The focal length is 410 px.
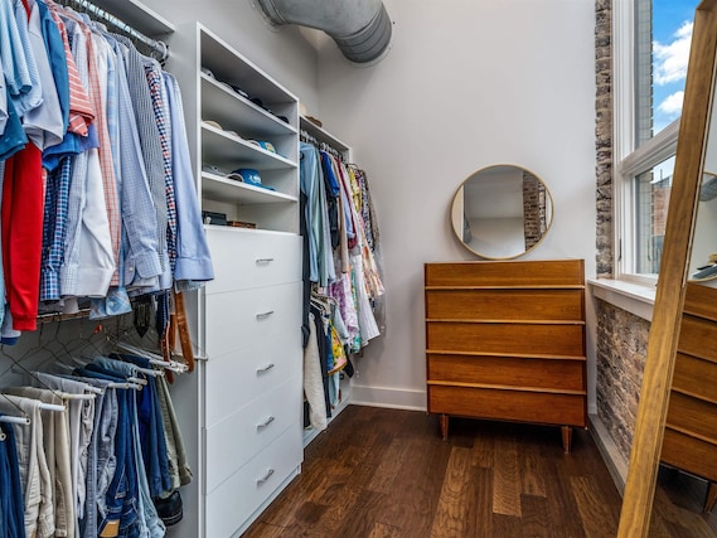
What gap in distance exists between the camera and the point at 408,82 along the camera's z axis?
2801 millimetres

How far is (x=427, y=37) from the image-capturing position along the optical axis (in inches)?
108

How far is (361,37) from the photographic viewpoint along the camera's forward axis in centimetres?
255

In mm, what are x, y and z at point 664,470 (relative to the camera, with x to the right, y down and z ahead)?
(778, 511, 999)

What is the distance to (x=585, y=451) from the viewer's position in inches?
84.5

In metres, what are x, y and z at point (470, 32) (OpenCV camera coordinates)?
(0.75, -1.57, 2.65)

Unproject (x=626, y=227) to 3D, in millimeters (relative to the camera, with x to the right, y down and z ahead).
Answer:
(1548, -239, 2276)

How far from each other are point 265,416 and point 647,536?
1.32 meters

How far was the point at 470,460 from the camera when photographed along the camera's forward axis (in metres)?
2.08

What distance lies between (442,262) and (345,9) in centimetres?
153

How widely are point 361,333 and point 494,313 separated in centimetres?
79

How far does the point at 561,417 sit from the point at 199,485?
1.79m

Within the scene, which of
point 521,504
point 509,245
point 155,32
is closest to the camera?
point 155,32

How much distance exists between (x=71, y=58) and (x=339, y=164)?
1.51 metres

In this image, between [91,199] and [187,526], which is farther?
[187,526]

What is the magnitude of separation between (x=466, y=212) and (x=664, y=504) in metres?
1.93

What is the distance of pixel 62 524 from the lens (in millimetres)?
986

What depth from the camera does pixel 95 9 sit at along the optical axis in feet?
3.74

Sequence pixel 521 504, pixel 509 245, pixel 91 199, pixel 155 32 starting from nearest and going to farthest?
pixel 91 199, pixel 155 32, pixel 521 504, pixel 509 245

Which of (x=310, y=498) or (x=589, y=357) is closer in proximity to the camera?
(x=310, y=498)

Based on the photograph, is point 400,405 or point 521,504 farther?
point 400,405

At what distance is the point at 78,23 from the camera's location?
102 centimetres

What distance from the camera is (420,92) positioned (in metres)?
2.78
